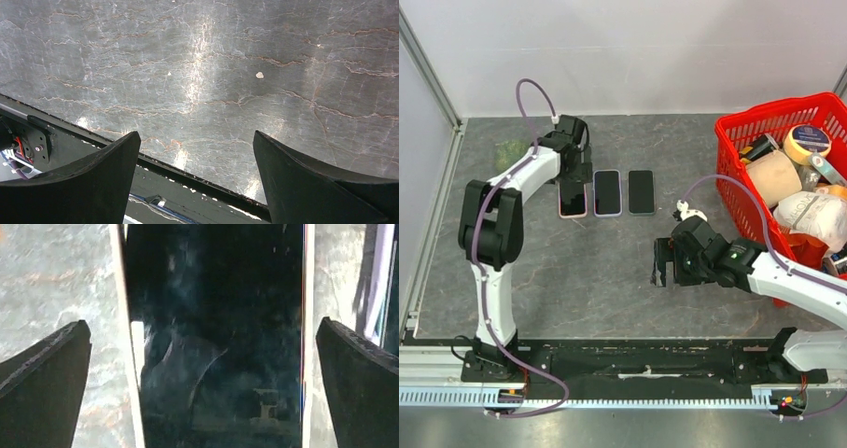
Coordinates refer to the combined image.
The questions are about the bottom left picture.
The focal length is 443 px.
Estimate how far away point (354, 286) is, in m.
0.178
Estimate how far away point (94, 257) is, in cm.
18.3
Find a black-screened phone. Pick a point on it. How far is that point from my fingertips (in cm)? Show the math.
Where the fingertips would meet: pixel (205, 330), depth ≈ 14.9 cm
Black-screened phone: pixel (211, 284), depth ≈ 17.7 cm
Forward = object depth - fingertip depth = 17.7 - 14.9 = 2.8 cm
Right of the fingertips ≈ 0.2 cm
Down from the fingertips ≈ -1.5 cm
Total distance = sqrt(forward^2 + right^2 + down^2) = sqrt(2.8^2 + 0.2^2 + (-1.5)^2) = 3.2 cm
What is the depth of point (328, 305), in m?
0.181
